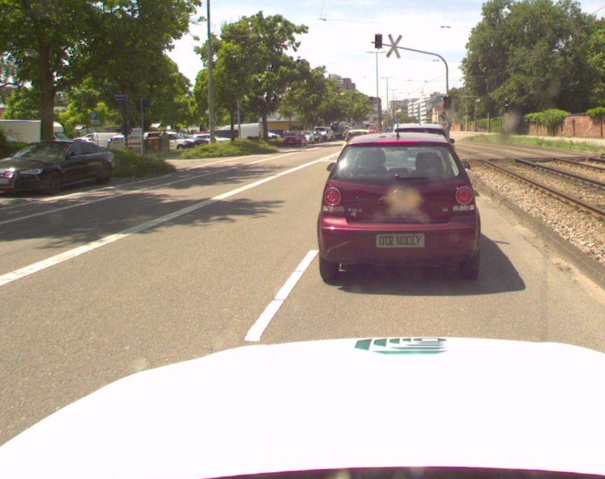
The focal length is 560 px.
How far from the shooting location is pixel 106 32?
66.6 feet

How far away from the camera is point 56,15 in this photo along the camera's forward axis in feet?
66.2

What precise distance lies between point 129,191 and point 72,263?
990 centimetres

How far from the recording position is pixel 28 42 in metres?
20.6

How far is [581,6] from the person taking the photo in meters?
61.9

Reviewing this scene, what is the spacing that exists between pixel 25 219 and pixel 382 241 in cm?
893

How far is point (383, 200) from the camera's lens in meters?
5.30

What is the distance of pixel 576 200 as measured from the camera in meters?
10.1

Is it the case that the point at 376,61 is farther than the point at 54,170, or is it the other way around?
the point at 376,61

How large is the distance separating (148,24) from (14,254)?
1545cm

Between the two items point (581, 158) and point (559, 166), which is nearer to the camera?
point (559, 166)

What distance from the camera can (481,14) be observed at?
67733 millimetres

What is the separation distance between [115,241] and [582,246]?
617 centimetres

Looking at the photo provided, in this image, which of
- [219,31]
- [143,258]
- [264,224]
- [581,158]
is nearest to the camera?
[143,258]

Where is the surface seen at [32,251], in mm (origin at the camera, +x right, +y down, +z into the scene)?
(-3389, 59, 8125)

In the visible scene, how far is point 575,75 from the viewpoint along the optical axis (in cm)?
6381

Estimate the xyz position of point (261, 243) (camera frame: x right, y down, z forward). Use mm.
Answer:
(-475, 14, 7799)

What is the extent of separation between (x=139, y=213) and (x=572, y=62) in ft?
204

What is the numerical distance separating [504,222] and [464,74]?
71.5 meters

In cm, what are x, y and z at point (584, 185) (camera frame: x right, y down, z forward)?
(707, -123, 1320)

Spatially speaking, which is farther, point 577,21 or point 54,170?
point 577,21

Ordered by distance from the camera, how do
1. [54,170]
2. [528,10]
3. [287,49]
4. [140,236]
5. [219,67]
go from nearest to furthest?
[140,236] < [54,170] < [219,67] < [287,49] < [528,10]

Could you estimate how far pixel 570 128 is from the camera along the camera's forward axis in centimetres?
4591
